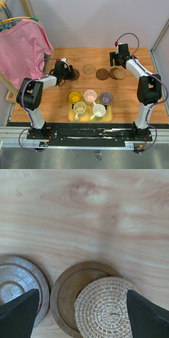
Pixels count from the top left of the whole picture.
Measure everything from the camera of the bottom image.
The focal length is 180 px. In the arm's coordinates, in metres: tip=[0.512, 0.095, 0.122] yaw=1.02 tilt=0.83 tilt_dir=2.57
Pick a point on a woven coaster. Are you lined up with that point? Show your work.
Woven coaster: at (104, 312)
Where the gripper would land if lowered vertically: (83, 282)
Error right in the picture ≈ 0.029 m
Error up in the picture ≈ -0.040 m
Picture right, in the arm's axes = (cos(yaw), sin(yaw)) = (cos(1.02), sin(1.02)) = (0.523, 0.852)
Picture up, in the arm's axes = (-sin(yaw), cos(yaw)) = (-0.852, 0.523)
Move = error right · picture right + error up · picture up = 0.029 · (0.523, 0.852) + (-0.040) · (-0.852, 0.523) = (0.049, 0.004) m
New position = tip + move = (0.512, 0.095) + (0.049, 0.004) = (0.561, 0.099) m
Distance to move = √(0.049² + 0.004²) = 0.049 m
Lined up (within 0.02 m)? 0.049 ≥ 0.02, so no
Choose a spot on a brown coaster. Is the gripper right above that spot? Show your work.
Brown coaster: at (64, 295)
Where the gripper would land if lowered vertically: (83, 282)
Error right in the picture ≈ -0.025 m
Error up in the picture ≈ -0.017 m
Picture right, in the arm's axes = (cos(yaw), sin(yaw)) = (cos(1.02), sin(1.02)) = (0.523, 0.852)
Picture up, in the arm's axes = (-sin(yaw), cos(yaw)) = (-0.852, 0.523)
Move = error right · picture right + error up · picture up = -0.025 · (0.523, 0.852) + (-0.017) · (-0.852, 0.523) = (0.001, -0.030) m
New position = tip + move = (0.512, 0.095) + (0.001, -0.030) = (0.513, 0.065) m
Distance to move = √(0.001² + (-0.030)²) = 0.030 m
Lined up (within 0.02 m)? 0.030 ≥ 0.02, so no
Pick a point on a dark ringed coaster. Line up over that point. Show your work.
Dark ringed coaster: at (4, 288)
Where the gripper would land if lowered vertically: (83, 282)
Error right in the picture ≈ -0.107 m
Error up in the picture ≈ -0.008 m
Picture right, in the arm's axes = (cos(yaw), sin(yaw)) = (cos(1.02), sin(1.02)) = (0.523, 0.852)
Picture up, in the arm's axes = (-sin(yaw), cos(yaw)) = (-0.852, 0.523)
Move = error right · picture right + error up · picture up = -0.107 · (0.523, 0.852) + (-0.008) · (-0.852, 0.523) = (-0.049, -0.095) m
New position = tip + move = (0.512, 0.095) + (-0.049, -0.095) = (0.463, 0.000) m
Distance to move = √((-0.049)² + (-0.095)²) = 0.107 m
Lined up to begin with (within 0.02 m)? 0.107 ≥ 0.02, so no
